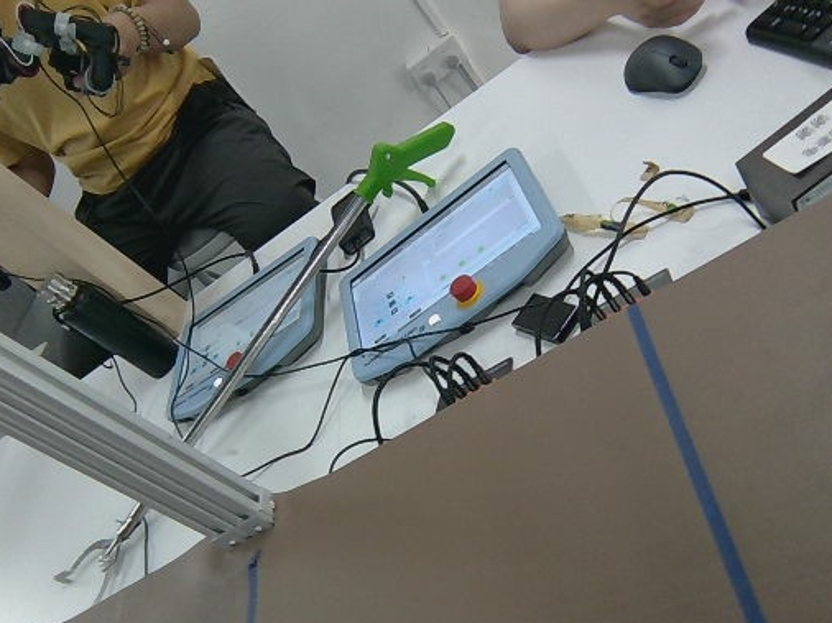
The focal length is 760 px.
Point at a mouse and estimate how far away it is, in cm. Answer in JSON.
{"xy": [665, 66], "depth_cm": 86.0}
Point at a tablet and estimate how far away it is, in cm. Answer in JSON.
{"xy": [485, 242], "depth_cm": 87.7}
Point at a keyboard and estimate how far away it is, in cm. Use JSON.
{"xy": [822, 32], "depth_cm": 75.3}
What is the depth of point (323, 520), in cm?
66.7
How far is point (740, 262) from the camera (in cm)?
54.5
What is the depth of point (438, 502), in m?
0.596
